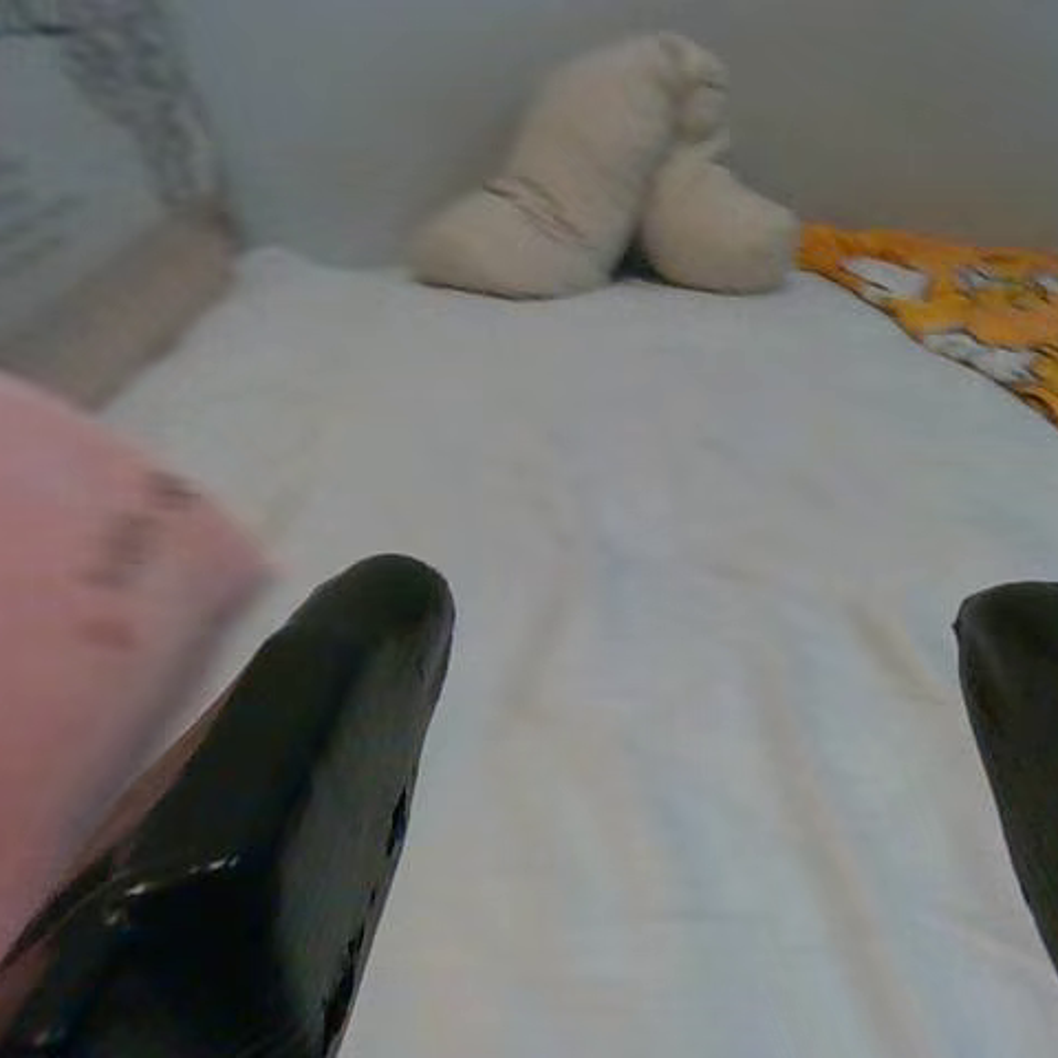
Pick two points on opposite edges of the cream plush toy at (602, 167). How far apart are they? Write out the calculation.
True span ≈ 27.0 cm
Endpoints: (600, 46), (605, 282)
Span in pixels = sqrt((605 - 600)^2 + (282 - 46)^2) = 236 px
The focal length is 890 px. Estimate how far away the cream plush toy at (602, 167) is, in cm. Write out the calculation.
Distance = focal length * true span / span in pixels = 890 * 27.0 / 236 = 101.8 cm
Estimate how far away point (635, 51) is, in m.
1.01
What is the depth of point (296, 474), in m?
0.58
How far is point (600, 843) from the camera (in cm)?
32.7
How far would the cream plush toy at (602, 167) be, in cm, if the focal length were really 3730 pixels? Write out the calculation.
Distance = focal length * true span / span in pixels = 3730 * 27.0 / 236 = 426.7 cm
